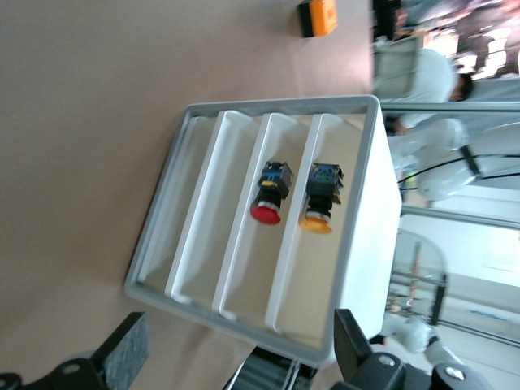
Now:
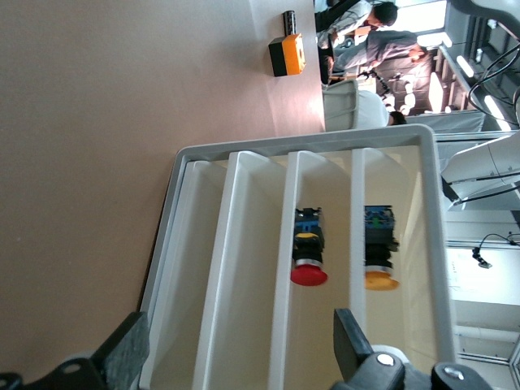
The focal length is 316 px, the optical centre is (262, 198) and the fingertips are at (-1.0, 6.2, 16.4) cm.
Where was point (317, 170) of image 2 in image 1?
[292, 130]
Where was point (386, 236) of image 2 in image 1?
[328, 190]
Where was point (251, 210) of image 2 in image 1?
[235, 161]
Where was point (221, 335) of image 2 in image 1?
[196, 257]
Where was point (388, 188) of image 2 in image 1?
[347, 149]
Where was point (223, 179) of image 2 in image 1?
[211, 133]
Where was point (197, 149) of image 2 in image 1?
[200, 107]
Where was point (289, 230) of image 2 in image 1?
[251, 177]
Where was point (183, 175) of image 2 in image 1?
[186, 128]
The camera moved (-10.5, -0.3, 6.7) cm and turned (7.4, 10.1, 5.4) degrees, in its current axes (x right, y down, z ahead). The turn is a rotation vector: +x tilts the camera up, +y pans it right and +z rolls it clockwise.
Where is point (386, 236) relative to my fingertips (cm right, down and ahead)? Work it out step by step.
In image 1: (328, 190)
Lens distortion: small
Without the rotation = (328, 190) rotated by (-7.4, -10.1, -5.4) degrees = (272, 227)
Shift in x = 272 - 386 = -114 px
Pixels from centre = 272 - 262 = 10 px
Depth = (focal length · move right - pixels from centre · move ahead) / shift = (316 · (-10.5) - 10 · 6.7) / (-114) = (-3318 - 67) / (-114) = -3385 / (-114) = 29.7 cm
Right of the camera = (x - centre x) · depth / focal length = (386 - 262) · 29.7 / 316 = 11.7 cm
Down from the camera = (y - centre y) · depth / focal length = (236 - 198) · 29.7 / 316 = 3.6 cm
Offset = (right, down, depth) - fingertips = (11.7, 3.6, 29.7) - (-1.0, 6.2, 16.4) = (12.7, -2.6, 13.3) cm
If I closed now, would that point be between the fingertips? no
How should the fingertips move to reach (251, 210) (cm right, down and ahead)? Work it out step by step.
In image 1: (235, 161)
Lens distortion: small
Without the rotation = (235, 161) rotated by (-7.4, -10.1, -5.4) degrees = (176, 207)
Shift in x = 176 - 251 = -75 px
Pixels from centre = 176 - 262 = -86 px
Depth = (focal length · move right - pixels from centre · move ahead) / shift = (316 · (-10.5) - (-86) · 6.7) / (-75) = (-3318 - (-576.2)) / (-75) = -2741.8 / (-75) = 36.6 cm
Right of the camera = (x - centre x) · depth / focal length = (251 - 262) · 36.6 / 316 = -1.3 cm
Down from the camera = (y - centre y) · depth / focal length = (210 - 198) · 36.6 / 316 = 1.4 cm
Offset = (right, down, depth) - fingertips = (-1.3, 1.4, 36.6) - (-1.0, 6.2, 16.4) = (-0.3, -4.8, 20.2) cm
If I closed now, would that point be between the fingertips? no
